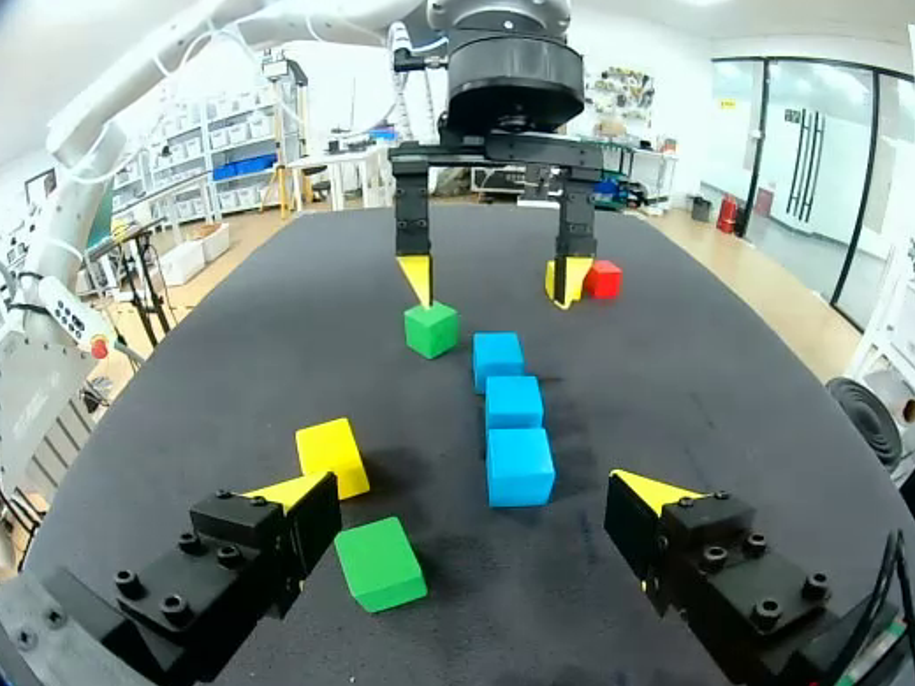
[INFO] farther from camera (the yellow cube at 328,447 vs the small green cube at 430,328): small green cube
[INFO] the blue cube at 519,463 width (cm): 3.1
[INFO] distance from the yellow cube at 328,447 to the red cube at 606,278 (cm): 30.4
[INFO] greater camera distance (the blue cube at 519,463, the red cube at 606,278): red cube
